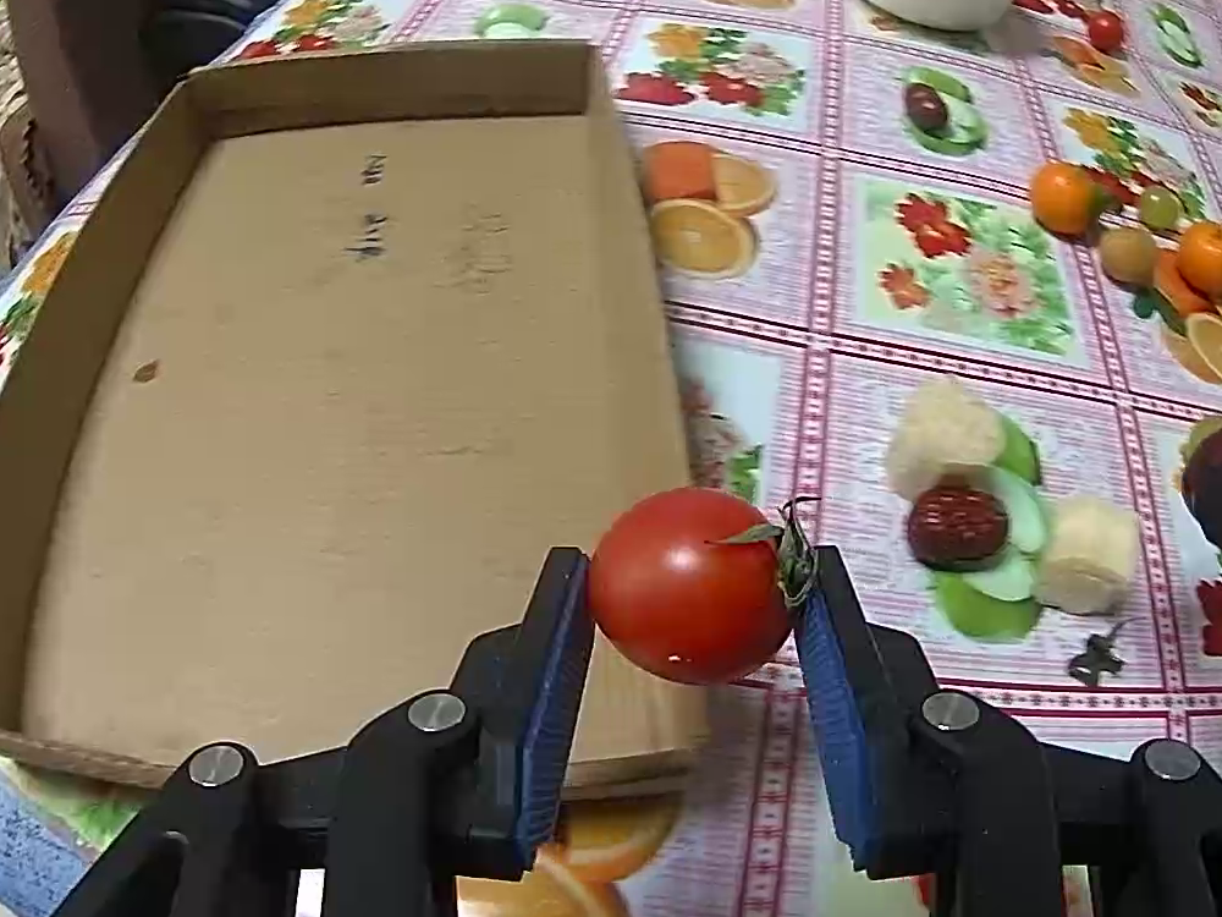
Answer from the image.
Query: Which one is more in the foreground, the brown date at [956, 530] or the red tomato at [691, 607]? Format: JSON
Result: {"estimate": "red tomato"}
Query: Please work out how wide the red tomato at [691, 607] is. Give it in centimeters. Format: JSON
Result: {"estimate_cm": 2.8}
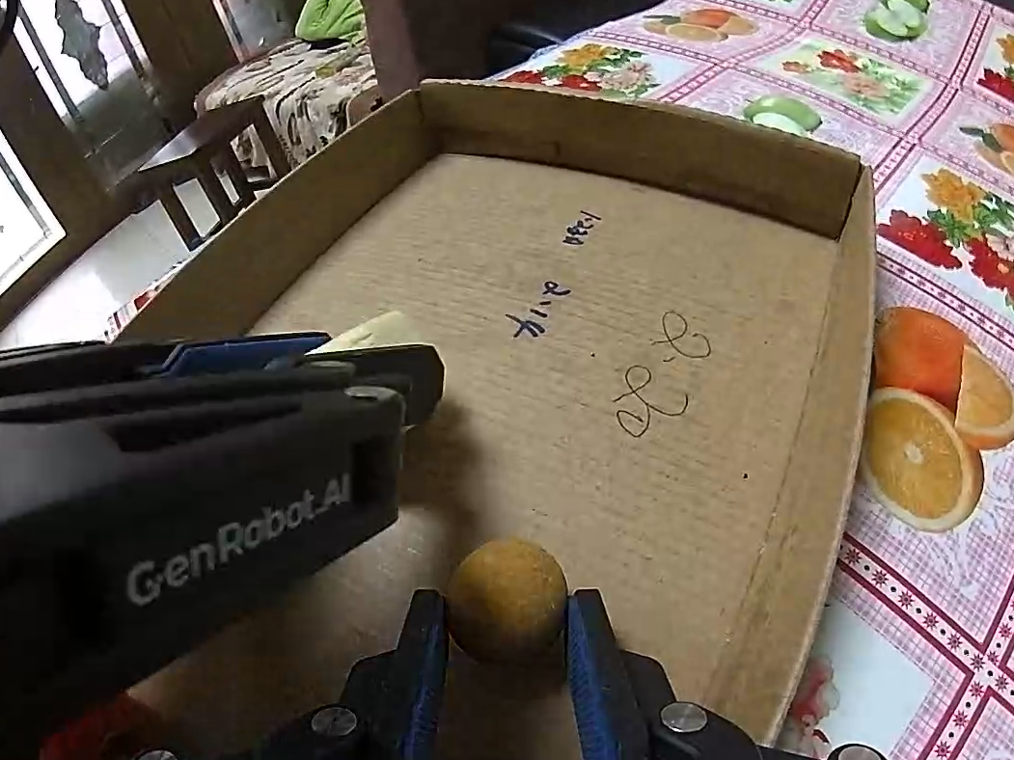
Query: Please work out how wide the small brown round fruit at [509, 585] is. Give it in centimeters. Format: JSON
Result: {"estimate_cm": 2.4}
